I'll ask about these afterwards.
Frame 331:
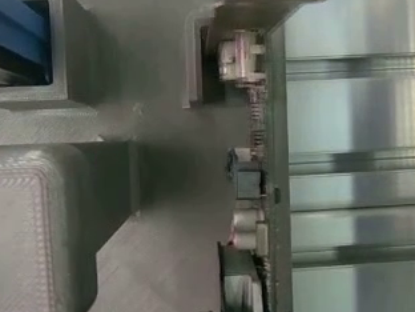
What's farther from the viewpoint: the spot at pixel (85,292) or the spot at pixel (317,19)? Depth comparison of the spot at pixel (85,292) and the spot at pixel (317,19): the farther is the spot at pixel (317,19).
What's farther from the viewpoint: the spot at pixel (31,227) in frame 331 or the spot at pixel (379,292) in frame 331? As for the spot at pixel (31,227) in frame 331 and the spot at pixel (379,292) in frame 331, the farther away is the spot at pixel (379,292) in frame 331.
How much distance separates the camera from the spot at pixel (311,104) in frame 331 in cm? The spot at pixel (311,104) in frame 331 sits 22.1 centimeters from the camera.
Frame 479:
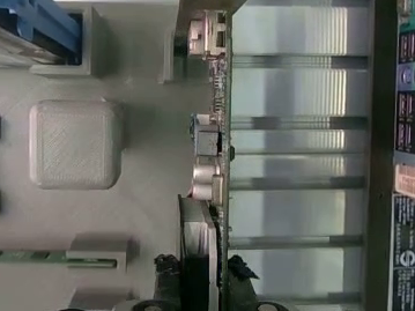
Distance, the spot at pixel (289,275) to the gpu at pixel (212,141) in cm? The actual distance between the spot at pixel (289,275) and the gpu at pixel (212,141) is close to 19.5 centimeters.
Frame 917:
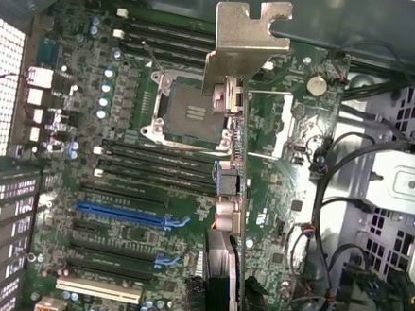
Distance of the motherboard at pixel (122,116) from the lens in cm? From the look of it, the motherboard at pixel (122,116) is 37.8 centimeters from the camera.
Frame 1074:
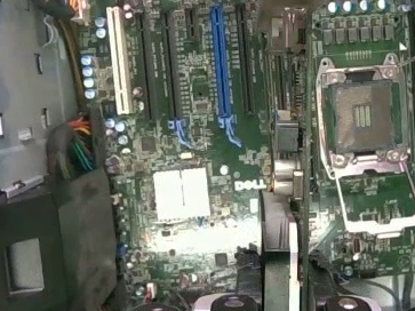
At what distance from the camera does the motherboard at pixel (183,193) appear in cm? The distance between the camera and the motherboard at pixel (183,193) comes out to 38.4 centimeters.
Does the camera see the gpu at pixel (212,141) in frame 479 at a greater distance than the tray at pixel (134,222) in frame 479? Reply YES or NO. NO
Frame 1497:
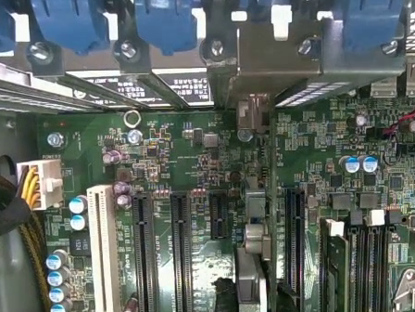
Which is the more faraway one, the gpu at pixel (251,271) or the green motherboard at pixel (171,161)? Comparing the green motherboard at pixel (171,161) and the gpu at pixel (251,271), the more distant object is the green motherboard.
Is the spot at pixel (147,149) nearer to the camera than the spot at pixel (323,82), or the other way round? Of the spot at pixel (323,82) and the spot at pixel (147,149), the camera is closer to the spot at pixel (323,82).
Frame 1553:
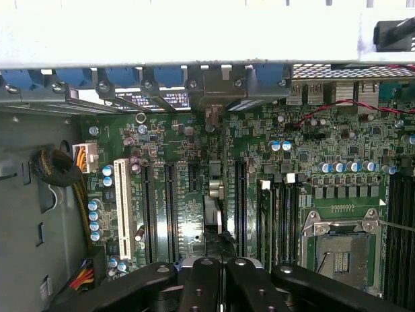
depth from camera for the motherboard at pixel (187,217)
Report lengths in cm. Looking through the camera, the motherboard at pixel (187,217) is about 23.7 centimeters away.
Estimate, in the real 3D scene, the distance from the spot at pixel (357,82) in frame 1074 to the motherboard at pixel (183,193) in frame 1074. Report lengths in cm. The estimated distance from the motherboard at pixel (183,193) in frame 1074 to the spot at pixel (357,82) in frame 1074 is 17.2 centimeters.
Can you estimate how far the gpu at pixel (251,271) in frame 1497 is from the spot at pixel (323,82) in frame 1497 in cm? The Euclidean distance from the spot at pixel (323,82) in frame 1497 to the gpu at pixel (251,271) in frame 1497 measures 7.6 centimeters.
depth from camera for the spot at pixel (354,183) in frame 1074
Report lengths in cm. Seen from the camera, the spot at pixel (354,183) in frame 1074 lies at a depth of 37.7 centimeters.
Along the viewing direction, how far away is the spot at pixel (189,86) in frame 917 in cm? The range from the camera to the spot at pixel (189,86) in frame 917 is 37.7 centimeters.
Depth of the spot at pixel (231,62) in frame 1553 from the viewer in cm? Relative to the camera, the spot at pixel (231,62) in frame 1553 sits at a depth of 8.1 centimeters.
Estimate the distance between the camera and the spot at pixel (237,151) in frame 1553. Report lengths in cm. The spot at pixel (237,151) in frame 1553 is at a depth of 23.4 centimeters.
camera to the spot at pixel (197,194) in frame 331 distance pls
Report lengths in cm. The distance from the camera to the spot at pixel (197,194) in frame 331 is 21.6 centimeters.
